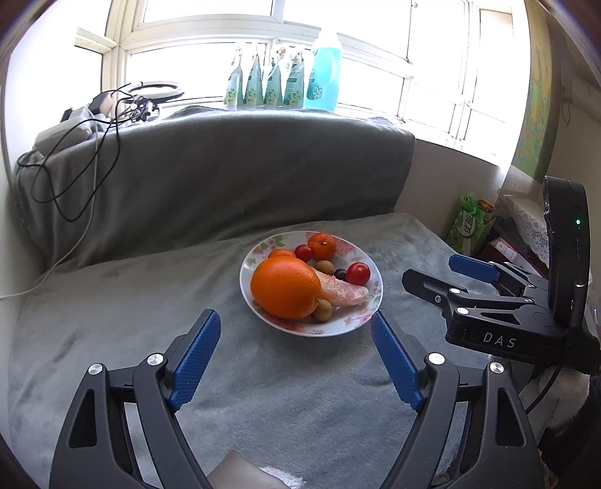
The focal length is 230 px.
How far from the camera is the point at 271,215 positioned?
0.405 metres

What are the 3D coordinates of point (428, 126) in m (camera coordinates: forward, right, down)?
(1.328, 0.977, -0.916)

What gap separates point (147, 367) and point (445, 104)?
80.90 inches

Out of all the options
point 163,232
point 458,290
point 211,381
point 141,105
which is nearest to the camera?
point 458,290

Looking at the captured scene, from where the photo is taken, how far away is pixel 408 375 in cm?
6.9

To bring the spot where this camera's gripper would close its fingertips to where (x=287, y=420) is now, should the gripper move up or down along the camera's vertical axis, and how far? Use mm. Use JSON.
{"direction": "down", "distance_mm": 117}

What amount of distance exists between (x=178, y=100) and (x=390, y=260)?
991mm

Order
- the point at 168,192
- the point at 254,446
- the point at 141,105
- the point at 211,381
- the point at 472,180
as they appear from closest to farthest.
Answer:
the point at 254,446 < the point at 211,381 < the point at 168,192 < the point at 141,105 < the point at 472,180

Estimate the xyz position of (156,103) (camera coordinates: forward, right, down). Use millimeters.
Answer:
(496, -421, -441)

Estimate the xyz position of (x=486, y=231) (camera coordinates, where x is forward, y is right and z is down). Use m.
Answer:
(0.601, 0.661, -0.063)

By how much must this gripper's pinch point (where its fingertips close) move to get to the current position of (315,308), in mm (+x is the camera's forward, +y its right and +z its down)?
(95, 19, 23)

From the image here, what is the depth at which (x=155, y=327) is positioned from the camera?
8.84 inches

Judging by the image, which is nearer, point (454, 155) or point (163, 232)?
point (163, 232)

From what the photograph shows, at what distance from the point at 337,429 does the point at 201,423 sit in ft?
0.404

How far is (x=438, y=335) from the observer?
9.60 inches

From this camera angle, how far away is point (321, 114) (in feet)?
1.184

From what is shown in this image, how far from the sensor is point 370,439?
15.0cm

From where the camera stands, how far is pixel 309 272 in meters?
0.223

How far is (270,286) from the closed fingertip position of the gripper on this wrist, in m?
0.087

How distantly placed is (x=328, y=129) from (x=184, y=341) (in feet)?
1.217

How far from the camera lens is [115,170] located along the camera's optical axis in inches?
9.69

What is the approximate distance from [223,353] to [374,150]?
1.372 feet

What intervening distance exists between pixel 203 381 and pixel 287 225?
303mm

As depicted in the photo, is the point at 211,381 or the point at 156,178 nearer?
the point at 211,381

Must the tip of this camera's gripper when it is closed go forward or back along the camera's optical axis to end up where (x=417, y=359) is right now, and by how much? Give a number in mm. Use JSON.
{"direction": "back", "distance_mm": 58}

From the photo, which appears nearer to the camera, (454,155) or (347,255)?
(347,255)

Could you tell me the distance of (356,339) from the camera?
24.3cm
